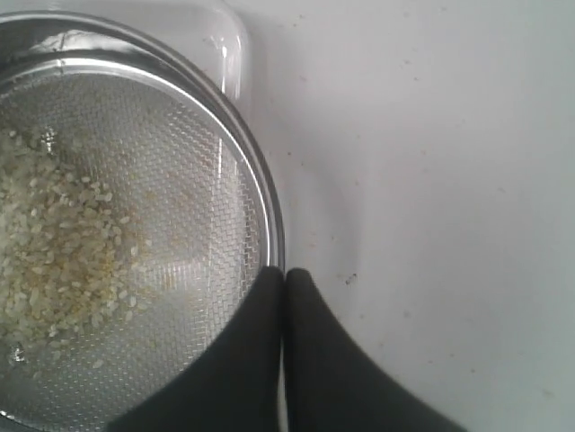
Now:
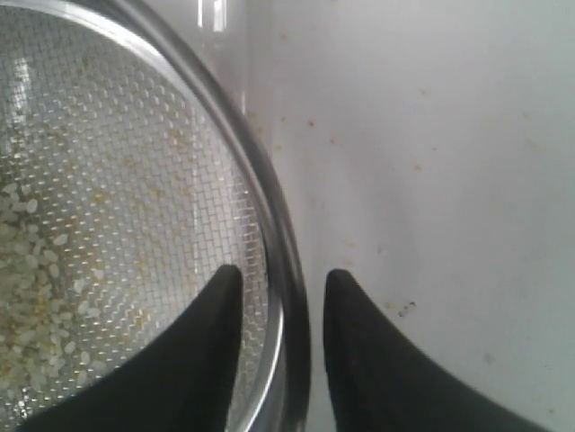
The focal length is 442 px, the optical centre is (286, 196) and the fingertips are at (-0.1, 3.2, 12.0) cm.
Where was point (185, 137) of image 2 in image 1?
[208, 161]
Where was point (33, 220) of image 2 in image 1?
[108, 207]
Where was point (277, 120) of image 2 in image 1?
[267, 149]
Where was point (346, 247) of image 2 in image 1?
[310, 234]
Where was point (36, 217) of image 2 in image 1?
[110, 204]
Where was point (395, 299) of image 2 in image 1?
[343, 271]
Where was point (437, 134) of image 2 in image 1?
[368, 162]
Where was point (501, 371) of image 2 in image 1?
[415, 323]
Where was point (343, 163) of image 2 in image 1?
[310, 178]
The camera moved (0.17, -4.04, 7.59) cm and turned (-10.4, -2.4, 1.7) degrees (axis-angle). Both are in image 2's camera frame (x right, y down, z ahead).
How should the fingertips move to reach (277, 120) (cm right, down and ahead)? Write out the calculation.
In image 1: (267, 149)
Lens distortion: small
Without the rotation = (267, 149) rotated by (10.4, 2.4, -1.7) degrees = (283, 66)
Shift in y = 66 − 120 = -54 px
Pixels from centre = 66 − 196 = -130 px
Depth = (focal length × move down − pixels from centre × move ahead) ÷ shift = (442 × (-4.04) − (-130) × 7.59) ÷ (-54) = (-1785.68 − (-986.7)) ÷ (-54) = -798.98 ÷ (-54) = 14.8 cm
Right of the camera = (x − centre x) × depth ÷ focal length = (277 − 286) × 14.8 ÷ 442 = -0.3 cm
Down from the camera = (y − centre y) × depth ÷ focal length = (120 − 196) × 14.8 ÷ 442 = -2.5 cm
Offset = (right, down, depth) − fingertips = (-0.3, -2.5, 14.8) − (-0.1, 3.2, 12.0) = (-0.2, -5.7, 2.8) cm
Between the fingers? no
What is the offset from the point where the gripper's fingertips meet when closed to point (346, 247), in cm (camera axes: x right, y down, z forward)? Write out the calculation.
In image 1: (310, 234)
Lens distortion: small
Without the rotation = (310, 234) rotated by (10.4, 2.4, -1.7) degrees = (329, 153)
Shift in y = 153 − 247 = -94 px
Pixels from centre = 153 − 196 = -43 px
Depth = (focal length × move down − pixels from centre × move ahead) ÷ shift = (442 × (-4.04) − (-43) × 7.59) ÷ (-94) = (-1785.68 − (-326.37)) ÷ (-94) = -1459.31 ÷ (-94) = 15.5 cm
Right of the camera = (x − centre x) × depth ÷ focal length = (346 − 286) × 15.5 ÷ 442 = 2.1 cm
Down from the camera = (y − centre y) × depth ÷ focal length = (247 − 196) × 15.5 ÷ 442 = 1.8 cm
Offset = (right, down, depth) − fingertips = (2.1, 1.8, 15.5) − (-0.1, 3.2, 12.0) = (2.2, -1.4, 3.5) cm
Between the fingers? no
